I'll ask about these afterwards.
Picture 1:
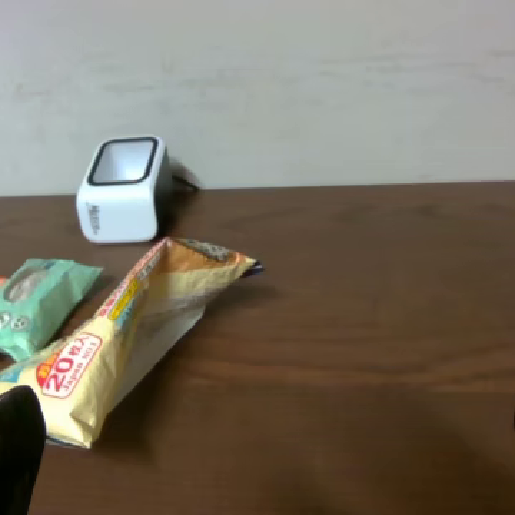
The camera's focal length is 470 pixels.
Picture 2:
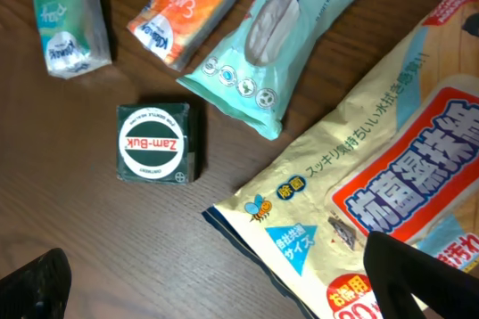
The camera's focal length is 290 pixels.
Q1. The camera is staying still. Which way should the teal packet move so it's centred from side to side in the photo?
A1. Right

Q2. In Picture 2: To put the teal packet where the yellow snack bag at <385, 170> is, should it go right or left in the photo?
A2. Right

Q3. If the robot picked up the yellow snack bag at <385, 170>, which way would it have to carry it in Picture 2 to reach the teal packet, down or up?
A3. Up

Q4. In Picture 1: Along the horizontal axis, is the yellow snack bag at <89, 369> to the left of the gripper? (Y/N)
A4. Y

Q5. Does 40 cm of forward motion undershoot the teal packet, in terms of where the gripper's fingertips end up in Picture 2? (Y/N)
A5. N

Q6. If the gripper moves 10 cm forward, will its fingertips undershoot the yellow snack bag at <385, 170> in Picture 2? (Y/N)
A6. N

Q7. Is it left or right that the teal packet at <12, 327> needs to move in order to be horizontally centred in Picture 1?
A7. Right

